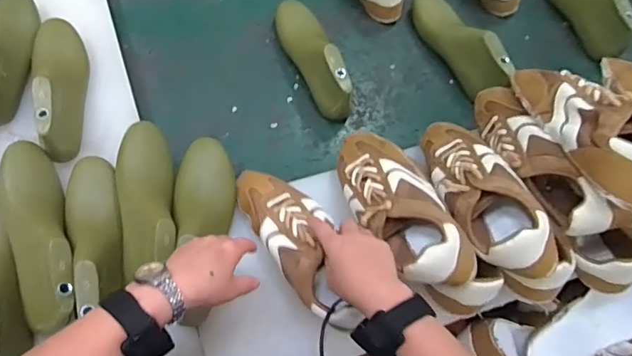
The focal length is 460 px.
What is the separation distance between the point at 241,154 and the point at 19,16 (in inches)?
16.90

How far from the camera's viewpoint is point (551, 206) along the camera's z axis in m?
0.645

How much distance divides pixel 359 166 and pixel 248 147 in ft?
0.650

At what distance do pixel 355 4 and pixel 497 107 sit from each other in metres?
0.371

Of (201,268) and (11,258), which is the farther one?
(11,258)

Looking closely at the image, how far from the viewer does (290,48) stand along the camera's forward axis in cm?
81.3

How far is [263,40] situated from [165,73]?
192 mm

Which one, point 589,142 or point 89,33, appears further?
point 89,33

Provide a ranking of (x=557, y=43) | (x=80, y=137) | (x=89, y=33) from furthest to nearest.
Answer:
(x=557, y=43) > (x=89, y=33) > (x=80, y=137)

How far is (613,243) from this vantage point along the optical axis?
696 mm

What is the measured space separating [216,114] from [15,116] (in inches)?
12.42

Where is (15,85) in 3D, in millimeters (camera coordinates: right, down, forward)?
(-458, -141, 629)

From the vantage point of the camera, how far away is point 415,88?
0.852 m

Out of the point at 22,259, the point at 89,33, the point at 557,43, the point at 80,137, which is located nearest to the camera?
the point at 22,259

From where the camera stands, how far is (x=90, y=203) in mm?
571

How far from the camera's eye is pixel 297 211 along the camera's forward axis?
0.603 metres

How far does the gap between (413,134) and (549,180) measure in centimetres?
21.5

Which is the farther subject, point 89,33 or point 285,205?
point 89,33

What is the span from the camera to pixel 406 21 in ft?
3.002

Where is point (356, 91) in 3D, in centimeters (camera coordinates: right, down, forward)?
(6.3, -15.2, 82.8)

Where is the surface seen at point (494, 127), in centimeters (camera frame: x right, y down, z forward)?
(23.3, -7.0, 68.4)

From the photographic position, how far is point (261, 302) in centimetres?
59.8

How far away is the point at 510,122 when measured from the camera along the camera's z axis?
2.184 ft
